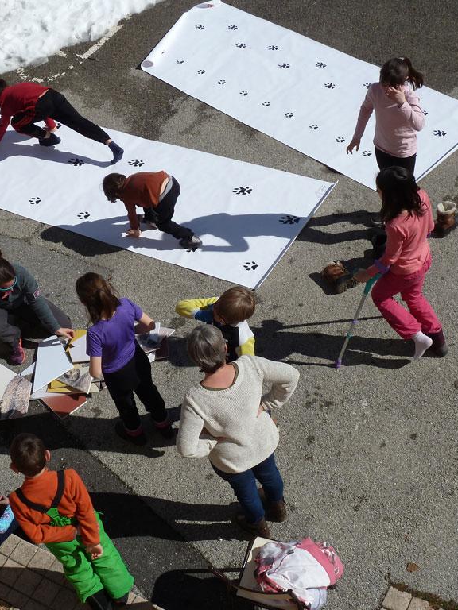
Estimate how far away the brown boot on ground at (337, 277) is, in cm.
540.2
